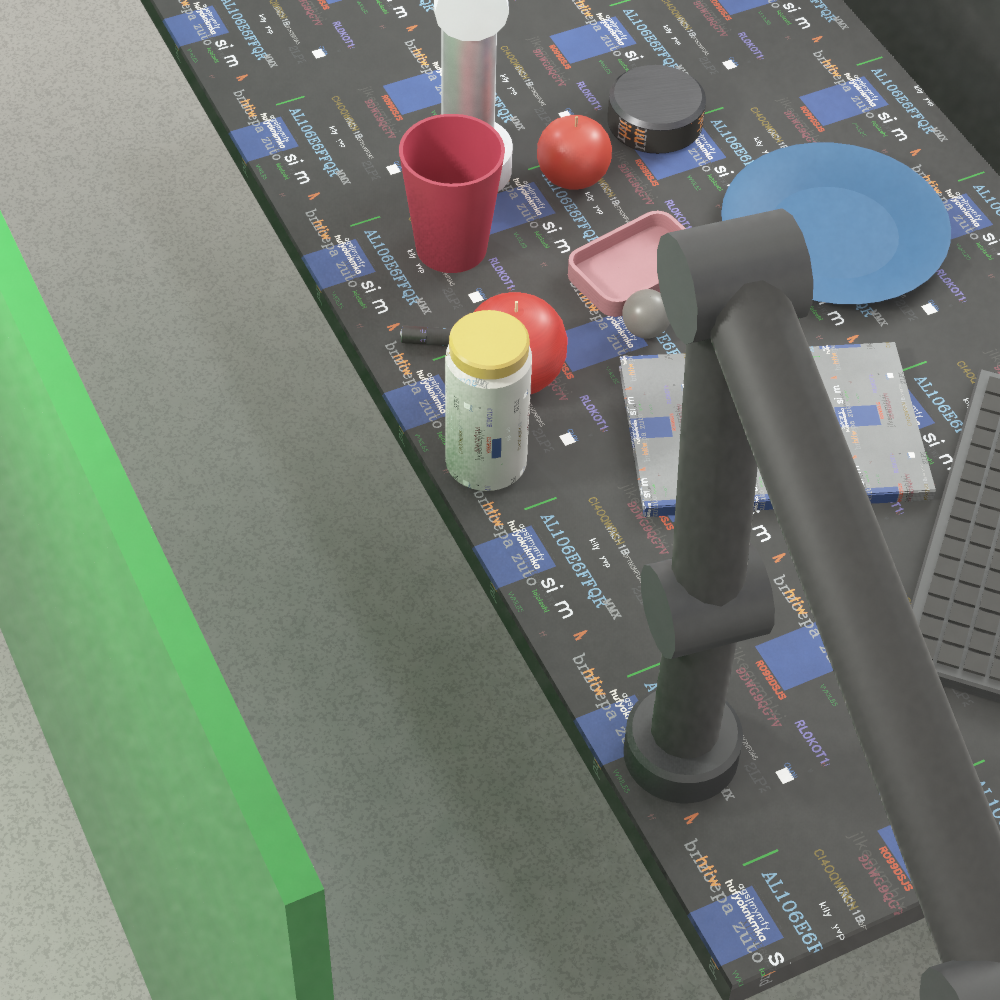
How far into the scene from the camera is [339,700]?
2.412m

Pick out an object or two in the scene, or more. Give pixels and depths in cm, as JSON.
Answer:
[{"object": "battery", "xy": [425, 335], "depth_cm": 171.6}, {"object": "jar", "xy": [487, 400], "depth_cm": 154.5}]

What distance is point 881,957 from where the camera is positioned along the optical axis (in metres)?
2.230

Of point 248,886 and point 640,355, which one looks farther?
point 640,355

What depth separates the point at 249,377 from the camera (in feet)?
8.885

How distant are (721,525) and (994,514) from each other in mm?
422

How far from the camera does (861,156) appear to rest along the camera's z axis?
72.97 inches

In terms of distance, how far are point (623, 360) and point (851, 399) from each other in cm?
18.3

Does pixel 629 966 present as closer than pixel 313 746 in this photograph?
Yes

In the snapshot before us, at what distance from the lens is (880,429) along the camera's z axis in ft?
5.466

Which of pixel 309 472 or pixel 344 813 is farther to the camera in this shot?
pixel 309 472

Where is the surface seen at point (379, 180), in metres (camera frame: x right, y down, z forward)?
(-0.104, -0.276, 1.844)

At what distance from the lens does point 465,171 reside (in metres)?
1.770

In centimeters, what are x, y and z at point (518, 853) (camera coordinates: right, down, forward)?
(2.0, 38.0, 229.7)

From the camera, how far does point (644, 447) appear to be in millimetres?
1650

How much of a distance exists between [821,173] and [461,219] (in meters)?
0.340

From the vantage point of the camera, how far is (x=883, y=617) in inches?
41.12

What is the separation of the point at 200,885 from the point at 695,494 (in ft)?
1.305
